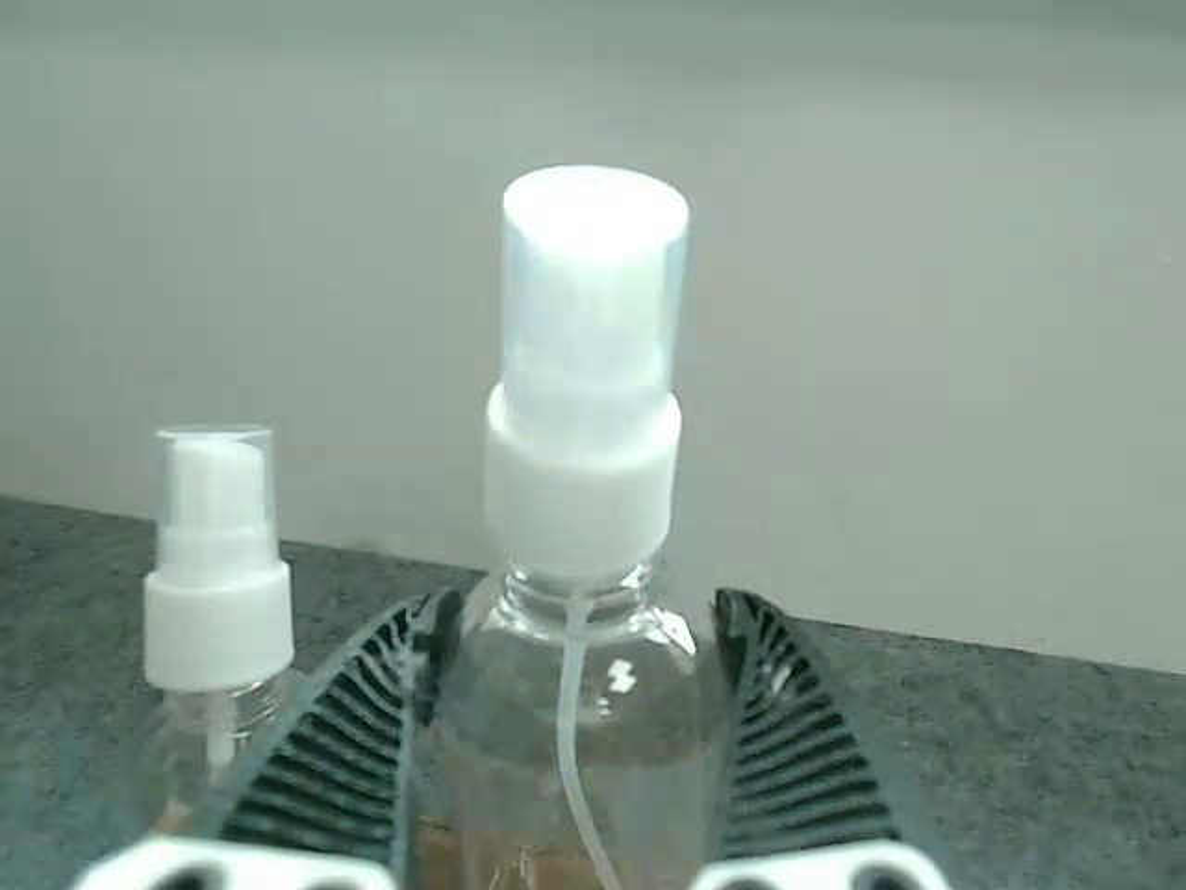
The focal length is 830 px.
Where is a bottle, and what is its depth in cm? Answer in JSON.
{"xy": [219, 588], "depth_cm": 13.9}
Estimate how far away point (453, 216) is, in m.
0.308
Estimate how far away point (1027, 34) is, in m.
0.248
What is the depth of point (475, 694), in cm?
10.7
